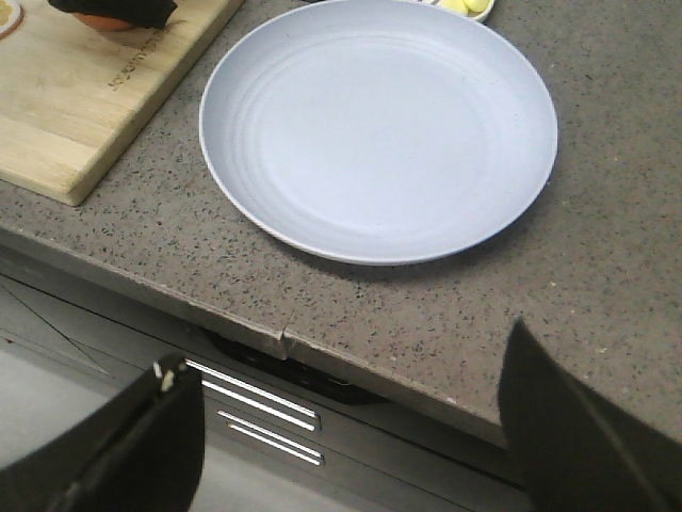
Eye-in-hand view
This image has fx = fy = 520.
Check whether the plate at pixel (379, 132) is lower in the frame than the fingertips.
no

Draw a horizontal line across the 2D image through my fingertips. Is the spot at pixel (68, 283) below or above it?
above

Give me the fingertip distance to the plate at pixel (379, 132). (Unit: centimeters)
27.0 cm

